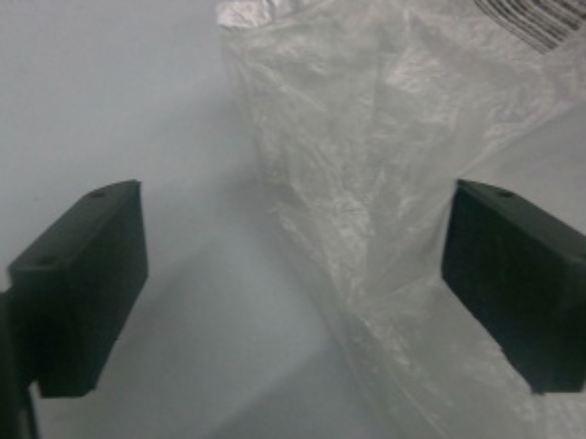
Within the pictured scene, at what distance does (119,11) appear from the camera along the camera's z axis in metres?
0.153

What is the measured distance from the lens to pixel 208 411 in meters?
0.100

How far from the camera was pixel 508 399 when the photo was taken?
112 mm

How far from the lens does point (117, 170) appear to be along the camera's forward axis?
123mm

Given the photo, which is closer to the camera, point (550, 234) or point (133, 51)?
point (550, 234)

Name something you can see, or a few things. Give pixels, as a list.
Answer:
- bag (345, 182)

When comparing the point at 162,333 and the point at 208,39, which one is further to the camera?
the point at 208,39

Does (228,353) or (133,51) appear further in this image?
(133,51)

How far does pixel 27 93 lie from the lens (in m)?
0.132

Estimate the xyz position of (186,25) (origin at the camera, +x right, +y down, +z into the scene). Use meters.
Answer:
(-0.038, -0.069, 0.153)

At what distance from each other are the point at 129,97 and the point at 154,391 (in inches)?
3.50

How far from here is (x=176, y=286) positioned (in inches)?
4.43

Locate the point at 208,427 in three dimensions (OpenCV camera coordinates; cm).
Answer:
(-2.0, 4.8, 9.9)

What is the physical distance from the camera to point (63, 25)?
5.80 inches

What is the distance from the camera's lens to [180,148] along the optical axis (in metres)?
0.130

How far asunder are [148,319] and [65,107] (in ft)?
0.238

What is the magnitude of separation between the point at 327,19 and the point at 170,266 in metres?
0.108
